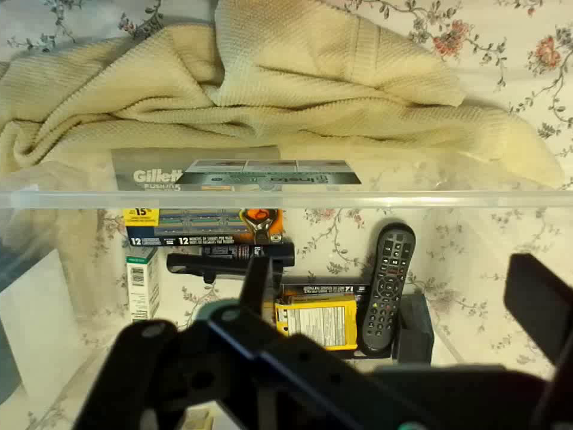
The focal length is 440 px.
[request] Distance of the surface at (61, 141) from the lens? (Unit: cm) Use a full sentence.
[reply] The distance between the lens and the surface at (61, 141) is 51.0 cm.
[request] Is it the case that the surface at (138, 117) lies farther from the camera than the surface at (319, 369)?
[reply] Yes
[request] Please report the distance between the lens and the surface at (450, 93). (Unit: cm) Use a full sentence.
[reply] The surface at (450, 93) sits 48.3 cm from the camera.
[request] For this image, determine the depth of the surface at (528, 72). (Unit: cm) Use a full sentence.
[reply] In camera coordinates, the surface at (528, 72) has a depth of 49.7 cm.
[request] What distance separates the surface at (49, 272) from the camera? (Unit: cm) Use a full sentence.
[reply] Looking through the camera, the surface at (49, 272) is about 47.6 cm away.
[request] how far away is the surface at (3, 28) from the camera in this shot
(Unit: cm) Use a full sentence.
[reply] The z-distance from the camera to the surface at (3, 28) is 49.2 cm.
[request] Measure the surface at (138, 117) to the surface at (49, 272), straight line. (Unit: cm) Use a full sentence.
[reply] The distance of the surface at (138, 117) from the surface at (49, 272) is about 19.1 cm.
